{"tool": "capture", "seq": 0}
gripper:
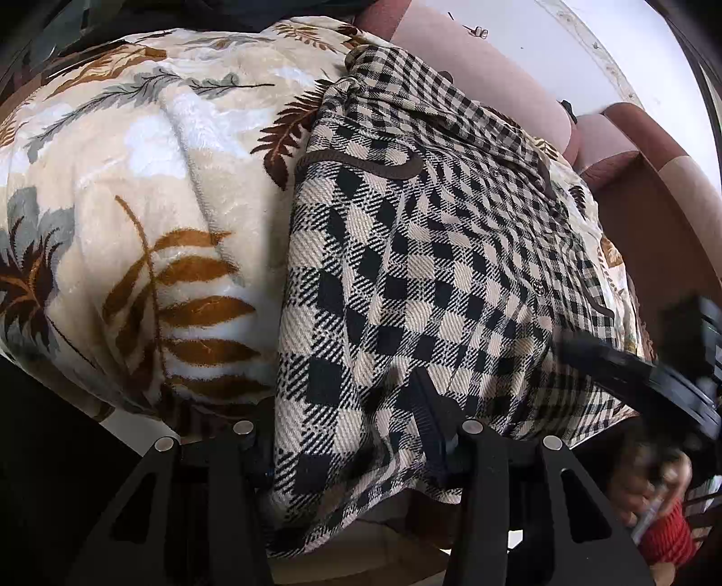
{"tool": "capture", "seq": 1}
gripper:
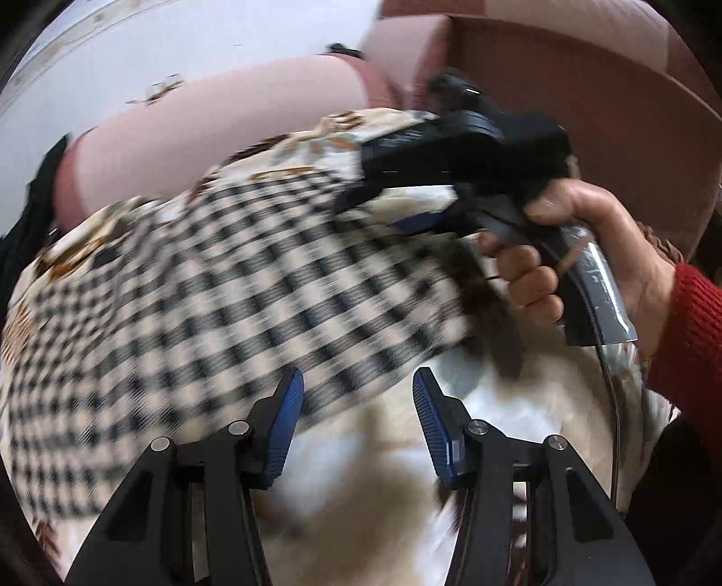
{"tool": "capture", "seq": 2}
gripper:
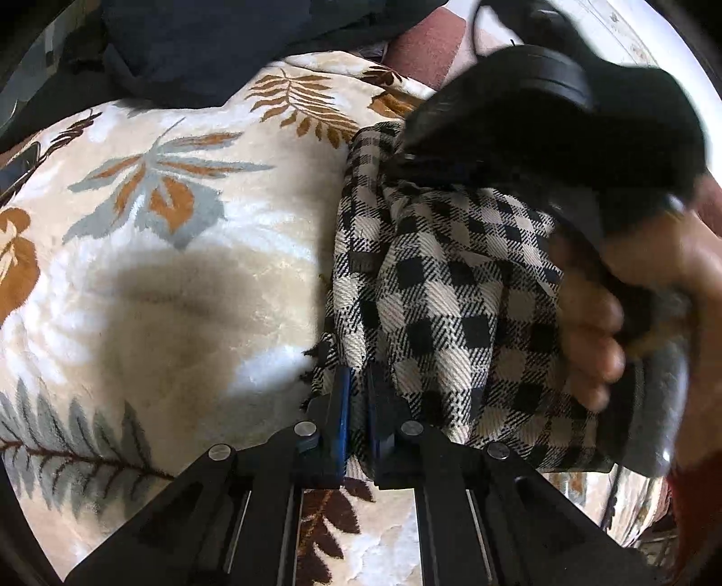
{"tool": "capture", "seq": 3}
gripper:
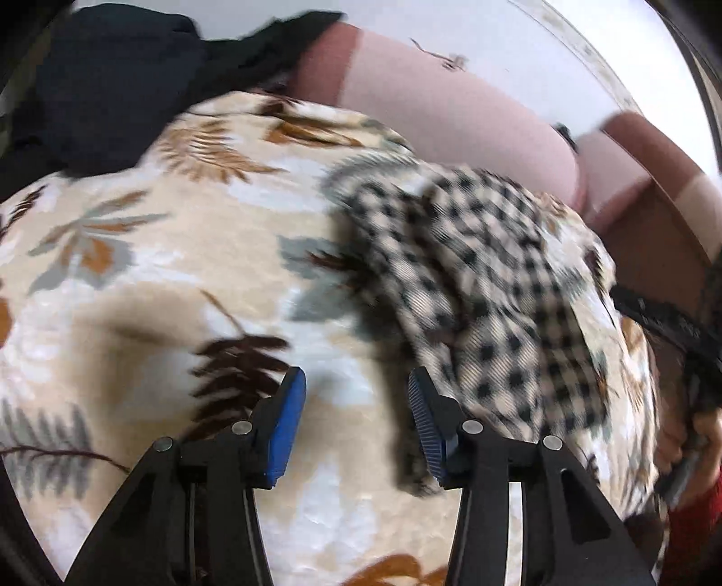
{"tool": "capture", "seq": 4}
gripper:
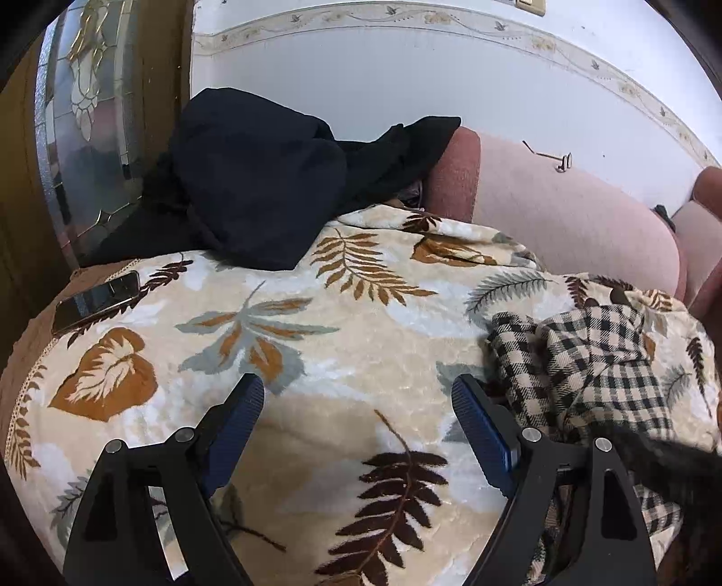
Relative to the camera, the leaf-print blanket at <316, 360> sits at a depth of 24.1 cm.
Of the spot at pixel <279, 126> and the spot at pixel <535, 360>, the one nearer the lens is the spot at pixel <535, 360>.
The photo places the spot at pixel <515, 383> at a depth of 20.8 cm.
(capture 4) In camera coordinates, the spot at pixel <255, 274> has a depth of 33.9 cm.
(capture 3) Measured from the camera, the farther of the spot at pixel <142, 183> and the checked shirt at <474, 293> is the spot at pixel <142, 183>.
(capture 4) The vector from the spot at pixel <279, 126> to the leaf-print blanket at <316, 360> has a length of 34.3 cm.
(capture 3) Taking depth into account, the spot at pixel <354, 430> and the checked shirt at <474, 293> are 11.9 cm apart.
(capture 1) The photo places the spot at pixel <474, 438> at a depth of 7.0 cm.
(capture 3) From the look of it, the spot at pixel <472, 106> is 41.9 cm from the camera.
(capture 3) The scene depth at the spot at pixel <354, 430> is 16.1 cm.
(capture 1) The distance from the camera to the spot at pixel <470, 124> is 11.4 cm.
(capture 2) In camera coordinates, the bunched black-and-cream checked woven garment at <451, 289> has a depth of 10.7 cm.
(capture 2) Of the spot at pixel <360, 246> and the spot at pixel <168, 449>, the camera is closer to the spot at pixel <168, 449>.
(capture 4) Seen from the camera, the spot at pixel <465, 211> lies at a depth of 47.5 cm.
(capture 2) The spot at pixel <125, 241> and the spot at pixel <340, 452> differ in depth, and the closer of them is the spot at pixel <340, 452>.
